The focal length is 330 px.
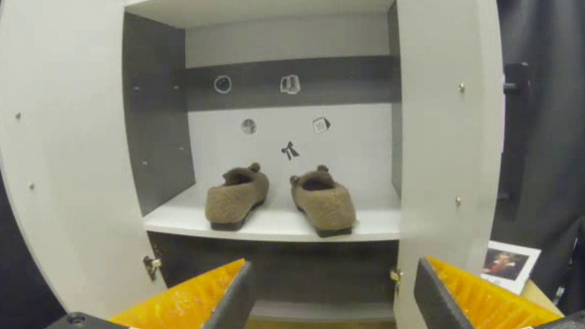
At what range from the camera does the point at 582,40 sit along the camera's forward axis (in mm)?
658

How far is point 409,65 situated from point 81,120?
18.27 inches

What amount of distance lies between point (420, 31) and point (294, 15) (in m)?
0.43

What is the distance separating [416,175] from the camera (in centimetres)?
37.2

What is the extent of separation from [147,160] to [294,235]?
328mm

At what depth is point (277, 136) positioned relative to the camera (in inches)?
29.23

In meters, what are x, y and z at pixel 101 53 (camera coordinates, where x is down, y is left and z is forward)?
(-0.187, 0.309, 0.407)

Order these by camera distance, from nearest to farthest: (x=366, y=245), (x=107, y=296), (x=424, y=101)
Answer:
1. (x=424, y=101)
2. (x=107, y=296)
3. (x=366, y=245)

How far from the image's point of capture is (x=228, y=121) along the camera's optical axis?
2.460ft

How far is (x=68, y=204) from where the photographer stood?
0.35m

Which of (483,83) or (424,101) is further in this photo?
(424,101)

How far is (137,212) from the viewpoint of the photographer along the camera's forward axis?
1.701 ft

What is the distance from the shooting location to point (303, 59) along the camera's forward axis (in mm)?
689

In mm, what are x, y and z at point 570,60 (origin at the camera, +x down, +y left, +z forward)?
(-381, -921, 701)

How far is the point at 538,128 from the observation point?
808mm

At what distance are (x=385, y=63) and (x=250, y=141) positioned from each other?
0.38m

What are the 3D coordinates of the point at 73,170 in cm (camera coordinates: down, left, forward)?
(1.7, 31.0, 36.9)

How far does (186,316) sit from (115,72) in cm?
49.4

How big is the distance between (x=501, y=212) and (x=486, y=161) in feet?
3.12

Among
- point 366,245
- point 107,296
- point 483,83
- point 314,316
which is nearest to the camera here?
point 483,83

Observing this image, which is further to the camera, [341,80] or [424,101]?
[341,80]

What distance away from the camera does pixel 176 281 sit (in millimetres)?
617

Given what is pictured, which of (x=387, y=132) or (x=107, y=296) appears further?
(x=387, y=132)
